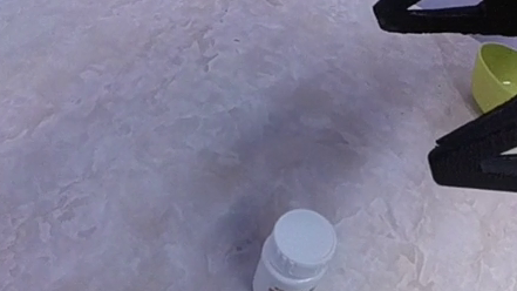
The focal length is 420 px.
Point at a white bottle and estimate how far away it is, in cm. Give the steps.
Location: (299, 246)
Endpoints: (262, 246), (322, 276)
Size in the image = sqrt((322 - 262)**2 + (276 - 246)**2) = 67 px
Actual size ~ 3.1 cm
Depth = focal length * actual size / size in the image = 420 * 3.1 / 67 = 19.4 cm
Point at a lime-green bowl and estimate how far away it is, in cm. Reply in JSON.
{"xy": [516, 73], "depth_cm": 39.7}
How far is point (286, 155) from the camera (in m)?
0.288
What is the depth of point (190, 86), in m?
0.307
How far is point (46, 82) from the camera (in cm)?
27.6
